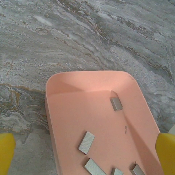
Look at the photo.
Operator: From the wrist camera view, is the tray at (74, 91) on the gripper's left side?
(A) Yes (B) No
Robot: (A) Yes
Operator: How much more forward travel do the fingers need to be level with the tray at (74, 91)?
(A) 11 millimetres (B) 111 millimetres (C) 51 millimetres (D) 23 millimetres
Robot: (B) 111 millimetres
